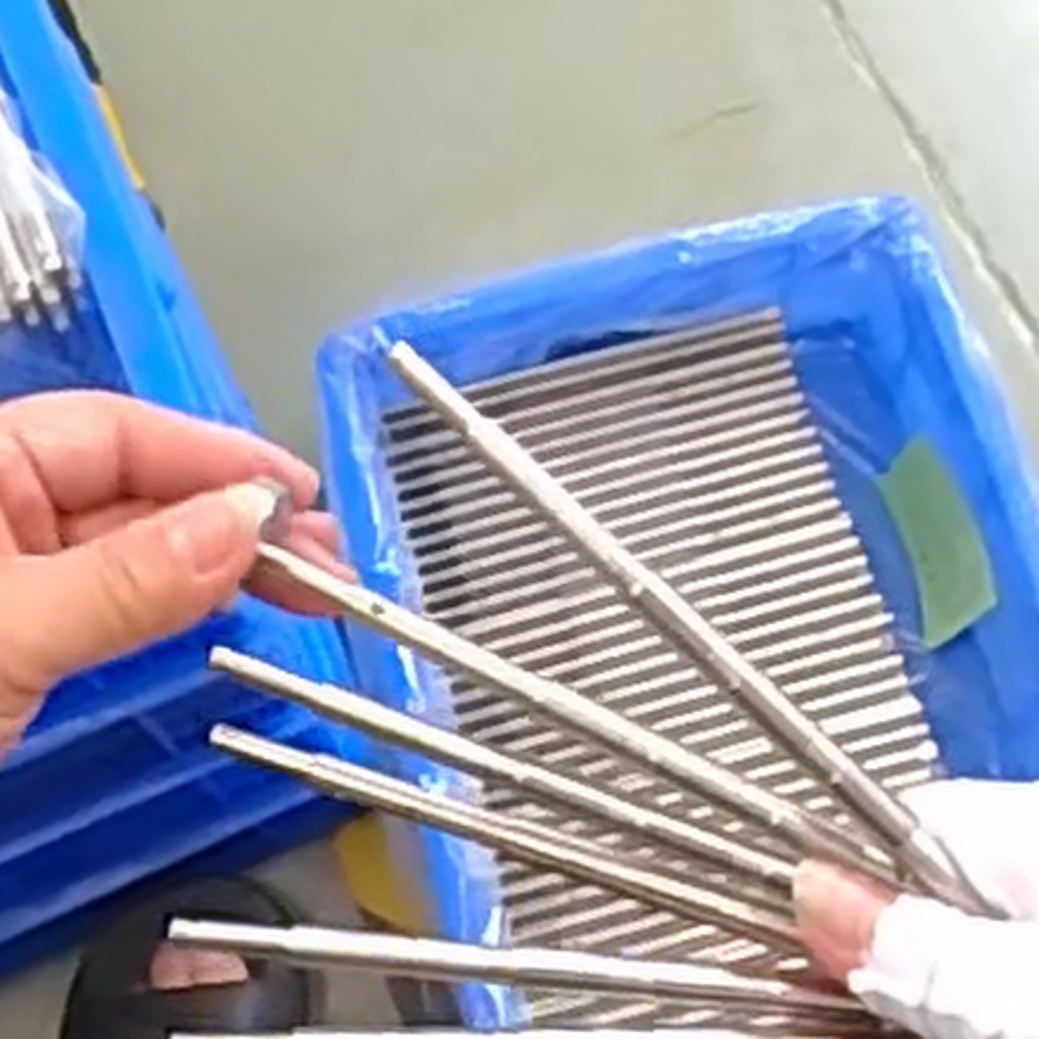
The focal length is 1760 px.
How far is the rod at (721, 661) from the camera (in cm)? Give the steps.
Endpoints: (393, 341), (980, 913)
Actual size ≈ 16.5 cm
Size in pixels = √((980 - 393)² + (913 - 341)²) = 820 px
Depth = focal length × actual size / size in pixels = 1760 × 16.5 / 820 = 35.4 cm
